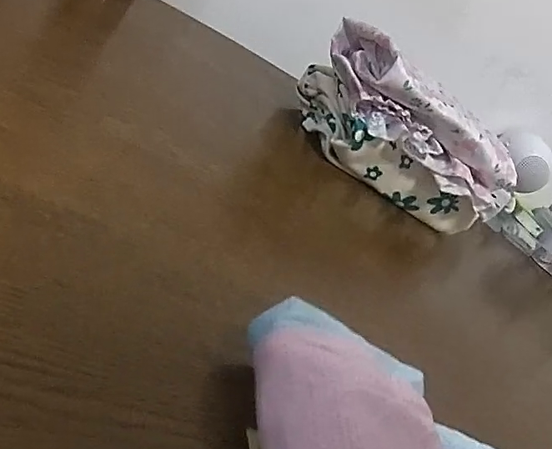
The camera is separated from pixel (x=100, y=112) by 33 cm.
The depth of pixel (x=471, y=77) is 75 cm.
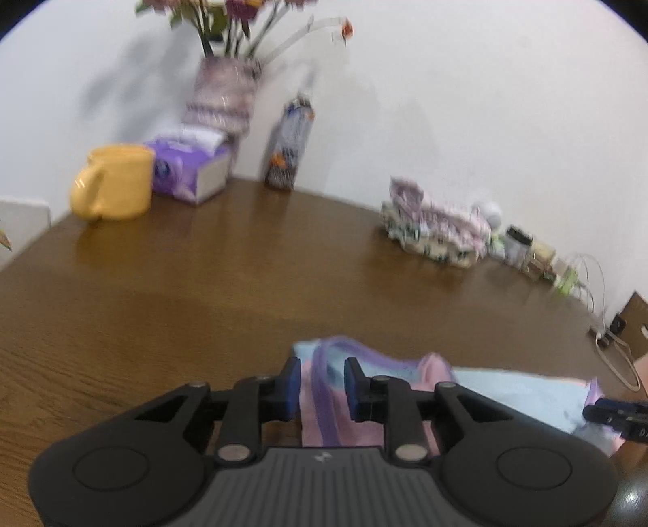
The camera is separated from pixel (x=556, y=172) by 67 cm.
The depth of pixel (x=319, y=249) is 39 cm.
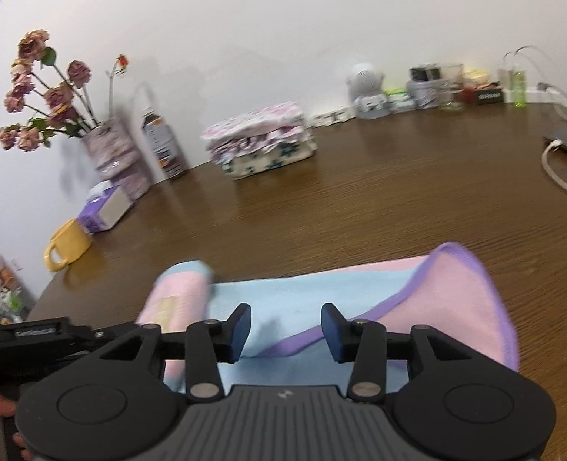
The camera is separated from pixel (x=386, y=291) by 20 cm.
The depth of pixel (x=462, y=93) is 45 cm.
